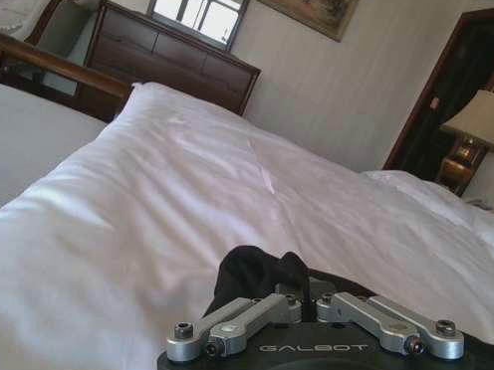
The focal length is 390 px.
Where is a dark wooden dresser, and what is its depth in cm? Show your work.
Pixel: (133, 49)
Opposite edges: (93, 31), (249, 95)
Apparent size = √((249 − 93)² + (95 − 31)²) = 169 px
Real size ≈ 113.0 cm
Depth = focal length × real size / apparent size = 390 × 113.0 / 169 = 260.8 cm
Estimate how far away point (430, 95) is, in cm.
362.8
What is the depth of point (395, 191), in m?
1.533
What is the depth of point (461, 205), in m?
1.636
